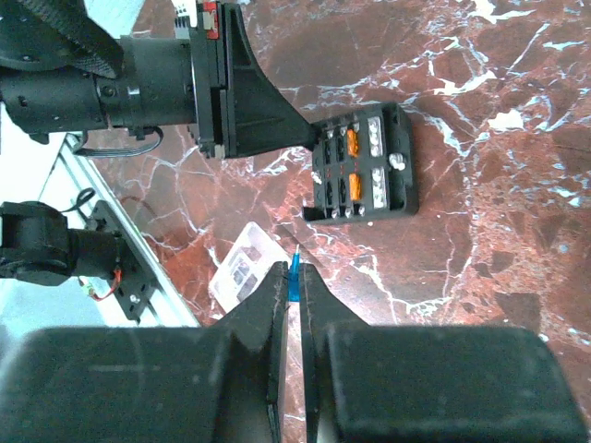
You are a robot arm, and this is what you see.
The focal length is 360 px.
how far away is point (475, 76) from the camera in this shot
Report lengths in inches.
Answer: 10.5
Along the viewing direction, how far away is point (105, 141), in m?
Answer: 0.592
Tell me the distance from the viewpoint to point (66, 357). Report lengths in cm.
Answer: 3.2
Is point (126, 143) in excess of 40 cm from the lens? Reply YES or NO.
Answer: YES.
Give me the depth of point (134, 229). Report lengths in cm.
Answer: 50.0
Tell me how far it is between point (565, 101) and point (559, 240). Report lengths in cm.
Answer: 9.1
